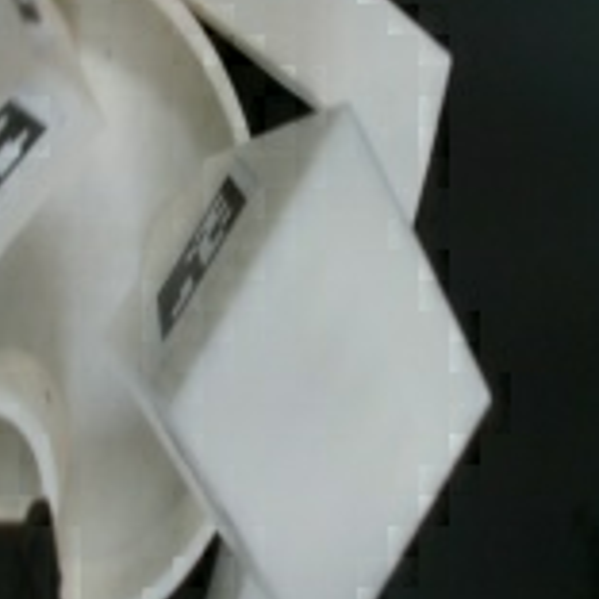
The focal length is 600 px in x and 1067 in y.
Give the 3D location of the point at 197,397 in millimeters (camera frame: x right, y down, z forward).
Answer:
(-14, 8, 84)

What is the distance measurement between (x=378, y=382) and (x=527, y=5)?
13.6cm

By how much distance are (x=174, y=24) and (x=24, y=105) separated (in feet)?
0.154

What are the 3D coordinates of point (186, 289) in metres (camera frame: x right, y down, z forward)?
(-0.020, -0.001, 0.106)

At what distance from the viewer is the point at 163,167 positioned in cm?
16.9

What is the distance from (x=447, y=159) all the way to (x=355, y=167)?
11.8 cm

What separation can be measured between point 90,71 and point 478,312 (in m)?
0.129

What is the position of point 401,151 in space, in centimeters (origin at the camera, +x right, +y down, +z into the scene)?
(2.7, -2.2, 16.1)

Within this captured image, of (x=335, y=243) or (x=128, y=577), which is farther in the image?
(x=128, y=577)

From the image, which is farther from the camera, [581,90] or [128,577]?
[581,90]

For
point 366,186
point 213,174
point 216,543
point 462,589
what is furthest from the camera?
point 462,589

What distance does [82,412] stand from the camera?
172 millimetres

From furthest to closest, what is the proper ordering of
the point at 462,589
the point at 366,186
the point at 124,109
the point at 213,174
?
1. the point at 462,589
2. the point at 124,109
3. the point at 213,174
4. the point at 366,186

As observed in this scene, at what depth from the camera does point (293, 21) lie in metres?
0.150

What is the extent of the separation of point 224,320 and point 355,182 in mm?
21

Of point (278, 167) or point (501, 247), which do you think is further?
point (501, 247)

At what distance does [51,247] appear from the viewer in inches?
6.48

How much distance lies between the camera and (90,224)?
0.544ft

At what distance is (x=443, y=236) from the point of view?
0.650ft

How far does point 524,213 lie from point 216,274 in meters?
0.139

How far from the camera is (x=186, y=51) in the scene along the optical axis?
6.35 inches

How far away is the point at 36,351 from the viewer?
167mm

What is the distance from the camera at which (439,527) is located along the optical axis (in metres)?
0.210
